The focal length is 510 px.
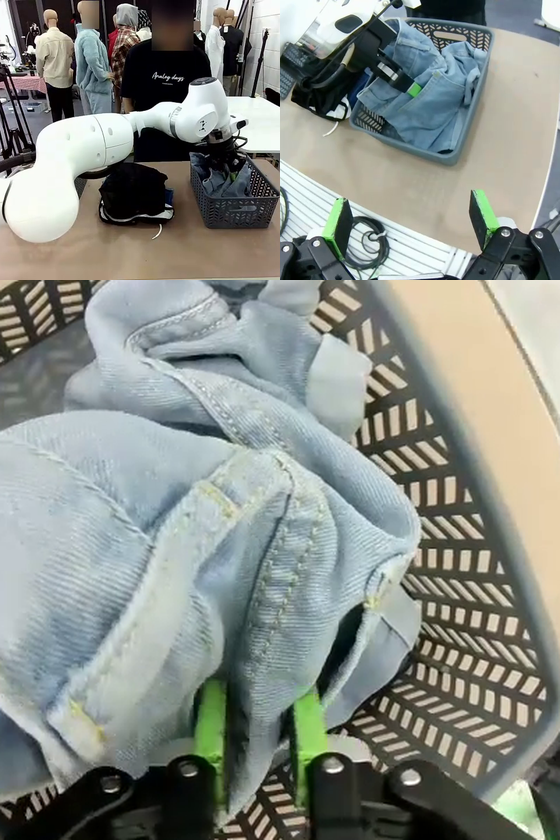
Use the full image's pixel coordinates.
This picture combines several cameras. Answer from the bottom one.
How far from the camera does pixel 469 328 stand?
32.3 centimetres

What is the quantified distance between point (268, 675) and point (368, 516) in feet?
0.179

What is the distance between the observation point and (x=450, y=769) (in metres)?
0.218

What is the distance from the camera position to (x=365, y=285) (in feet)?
0.540

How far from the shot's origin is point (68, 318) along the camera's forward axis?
0.228m

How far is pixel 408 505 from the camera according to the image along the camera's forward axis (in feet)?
0.468

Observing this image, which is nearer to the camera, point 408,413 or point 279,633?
point 279,633

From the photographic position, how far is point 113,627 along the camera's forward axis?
0.315 ft

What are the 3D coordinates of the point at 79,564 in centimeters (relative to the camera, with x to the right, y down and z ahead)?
(-3.9, 0.1, 9.4)

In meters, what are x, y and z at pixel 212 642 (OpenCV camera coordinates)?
(-0.016, 0.020, 0.118)

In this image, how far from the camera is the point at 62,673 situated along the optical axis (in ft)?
0.304

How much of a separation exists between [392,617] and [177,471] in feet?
0.625

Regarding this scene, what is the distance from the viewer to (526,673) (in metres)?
0.222

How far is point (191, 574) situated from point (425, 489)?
0.140m

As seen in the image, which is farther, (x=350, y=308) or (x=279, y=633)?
(x=350, y=308)

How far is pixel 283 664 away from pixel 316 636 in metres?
0.011

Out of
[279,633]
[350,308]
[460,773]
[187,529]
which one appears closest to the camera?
[187,529]

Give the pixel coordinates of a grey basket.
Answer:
(478, 422)
